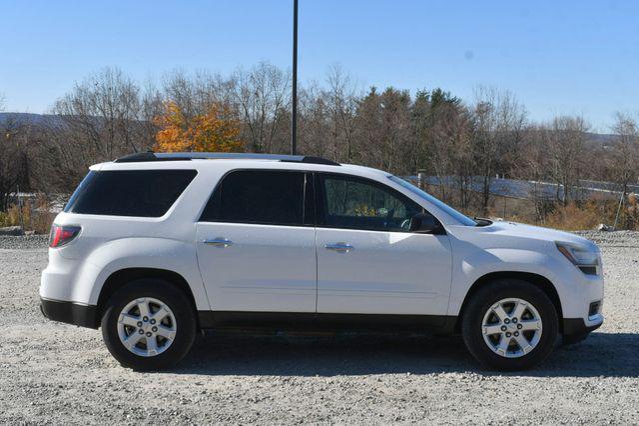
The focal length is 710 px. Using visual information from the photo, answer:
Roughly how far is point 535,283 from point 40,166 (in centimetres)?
4012

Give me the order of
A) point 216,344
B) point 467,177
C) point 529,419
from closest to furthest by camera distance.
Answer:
point 529,419 → point 216,344 → point 467,177

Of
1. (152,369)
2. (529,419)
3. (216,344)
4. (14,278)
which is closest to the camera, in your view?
(529,419)

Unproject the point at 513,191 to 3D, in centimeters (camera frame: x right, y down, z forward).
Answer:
(993, -110, 3606)

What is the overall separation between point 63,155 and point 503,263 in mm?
38489

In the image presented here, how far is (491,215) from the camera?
30.9 meters

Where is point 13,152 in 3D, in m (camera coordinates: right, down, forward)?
(-18.09, -3.57, 41.69)

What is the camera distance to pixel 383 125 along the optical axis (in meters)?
38.3

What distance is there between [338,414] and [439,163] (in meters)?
33.3

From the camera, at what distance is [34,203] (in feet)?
74.4

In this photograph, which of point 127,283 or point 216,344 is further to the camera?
point 216,344

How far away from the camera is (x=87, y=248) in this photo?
6.05 m

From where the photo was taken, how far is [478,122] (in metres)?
39.1

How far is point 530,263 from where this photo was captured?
239 inches

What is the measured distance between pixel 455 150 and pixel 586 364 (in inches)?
1256

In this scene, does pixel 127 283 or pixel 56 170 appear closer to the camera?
pixel 127 283

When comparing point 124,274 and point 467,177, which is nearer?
point 124,274

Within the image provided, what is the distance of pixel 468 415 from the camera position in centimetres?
498

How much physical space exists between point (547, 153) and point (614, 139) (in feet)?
10.5

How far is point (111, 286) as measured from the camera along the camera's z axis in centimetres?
612

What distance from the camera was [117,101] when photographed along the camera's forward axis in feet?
130

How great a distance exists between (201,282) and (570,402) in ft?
10.2

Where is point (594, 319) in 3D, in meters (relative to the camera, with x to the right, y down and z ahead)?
(2.45, 0.95, 6.27)
